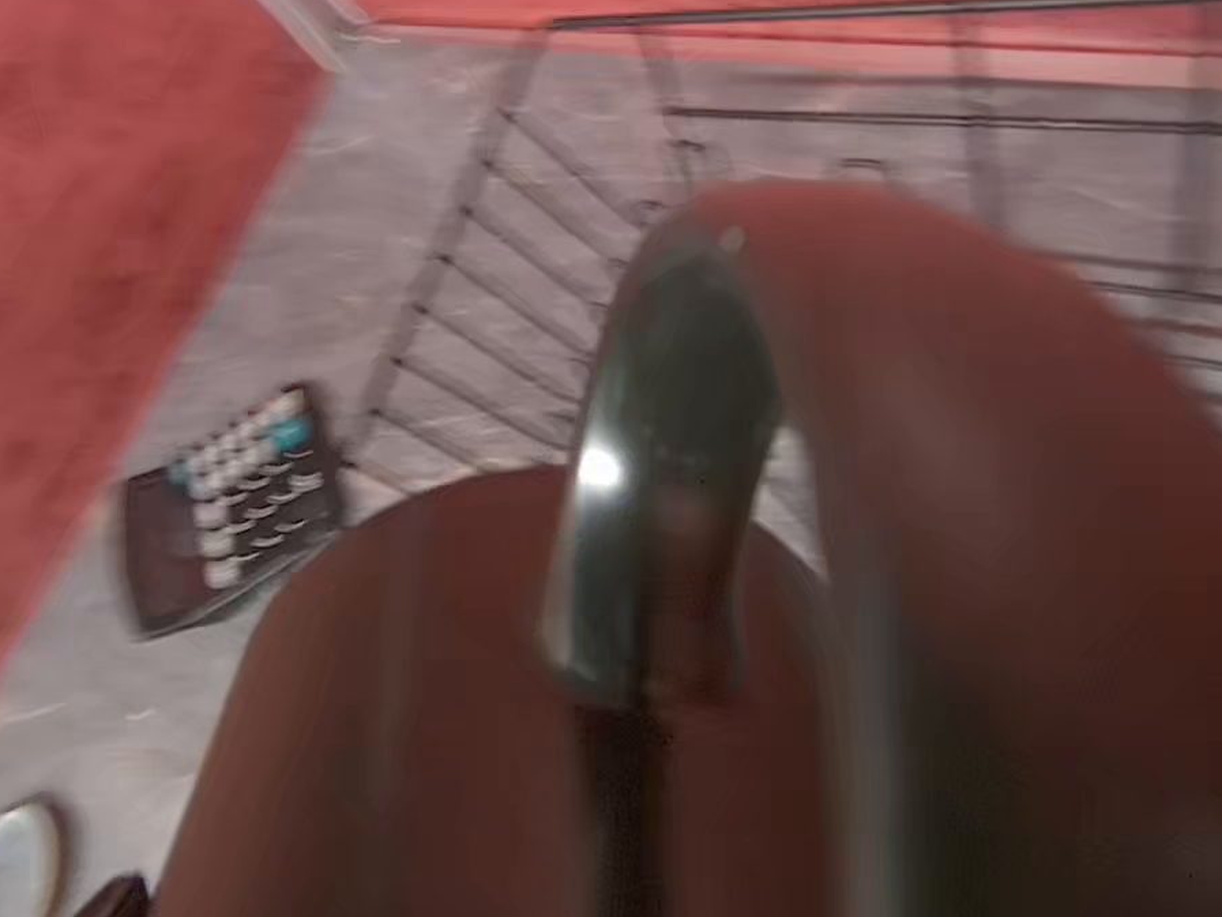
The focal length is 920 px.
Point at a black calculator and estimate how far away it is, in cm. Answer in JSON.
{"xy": [240, 507], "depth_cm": 57.6}
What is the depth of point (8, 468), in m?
0.701
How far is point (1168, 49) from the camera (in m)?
0.415
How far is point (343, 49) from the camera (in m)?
0.804
